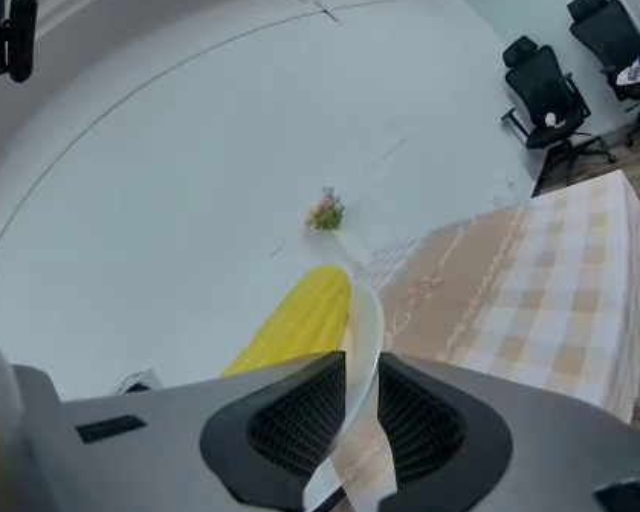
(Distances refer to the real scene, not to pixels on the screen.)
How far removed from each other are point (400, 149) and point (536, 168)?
144.8cm

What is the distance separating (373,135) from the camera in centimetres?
107.3

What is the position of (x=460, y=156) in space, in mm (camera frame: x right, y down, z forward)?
(853, -616, 1173)

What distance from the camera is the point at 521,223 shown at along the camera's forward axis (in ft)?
1.075

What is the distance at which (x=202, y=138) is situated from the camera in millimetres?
936

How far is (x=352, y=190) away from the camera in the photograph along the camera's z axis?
3.377ft

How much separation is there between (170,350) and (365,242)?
939 mm

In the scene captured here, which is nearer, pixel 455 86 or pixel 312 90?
pixel 312 90

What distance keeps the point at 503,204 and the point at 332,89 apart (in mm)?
1315

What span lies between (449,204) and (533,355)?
1.148 meters

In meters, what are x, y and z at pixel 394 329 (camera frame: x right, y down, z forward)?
(0.146, 0.151, 0.441)

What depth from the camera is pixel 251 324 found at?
3.023ft

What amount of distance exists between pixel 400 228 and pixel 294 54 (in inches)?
44.79

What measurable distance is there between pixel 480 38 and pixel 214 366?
3.003 meters

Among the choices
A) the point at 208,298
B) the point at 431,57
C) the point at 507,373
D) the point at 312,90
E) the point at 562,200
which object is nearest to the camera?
the point at 507,373

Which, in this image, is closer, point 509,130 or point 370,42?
point 370,42

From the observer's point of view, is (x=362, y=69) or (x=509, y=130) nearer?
(x=362, y=69)

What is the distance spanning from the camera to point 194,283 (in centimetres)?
89.8

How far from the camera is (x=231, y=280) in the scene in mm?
921

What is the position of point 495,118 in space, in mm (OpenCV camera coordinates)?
(1342, -1086, 1289)

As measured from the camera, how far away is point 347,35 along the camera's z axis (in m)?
1.106

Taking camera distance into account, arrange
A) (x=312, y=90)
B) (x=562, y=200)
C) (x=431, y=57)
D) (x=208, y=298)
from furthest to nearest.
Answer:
(x=431, y=57)
(x=312, y=90)
(x=208, y=298)
(x=562, y=200)

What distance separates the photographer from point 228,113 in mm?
959
